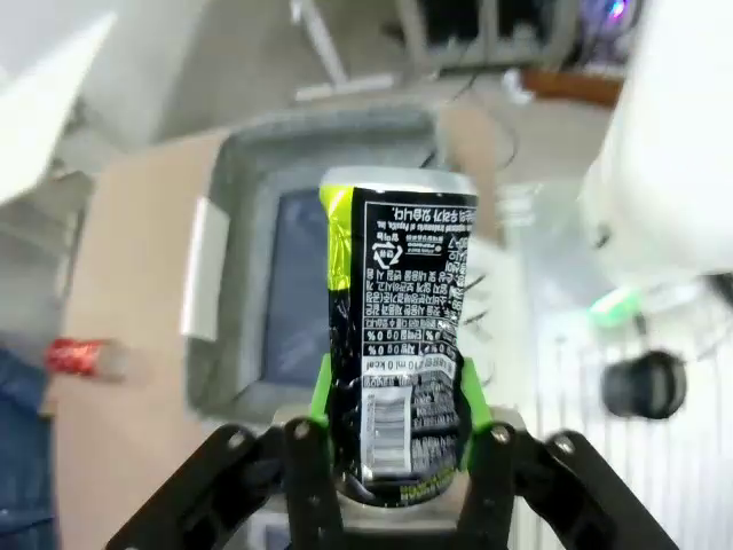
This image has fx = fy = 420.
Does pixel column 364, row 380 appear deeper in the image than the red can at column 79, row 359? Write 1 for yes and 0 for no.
0
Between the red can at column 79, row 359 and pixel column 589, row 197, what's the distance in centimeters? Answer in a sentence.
The Euclidean distance from the red can at column 79, row 359 to pixel column 589, row 197 measures 59.6 centimetres.
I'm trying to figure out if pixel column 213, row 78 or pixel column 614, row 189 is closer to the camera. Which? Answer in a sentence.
In this photo, of pixel column 213, row 78 and pixel column 614, row 189, the one closer to the camera is pixel column 614, row 189.
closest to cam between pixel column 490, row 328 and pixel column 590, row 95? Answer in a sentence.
Weighing pixel column 490, row 328 against pixel column 590, row 95 for camera distance, the nearer is pixel column 490, row 328.
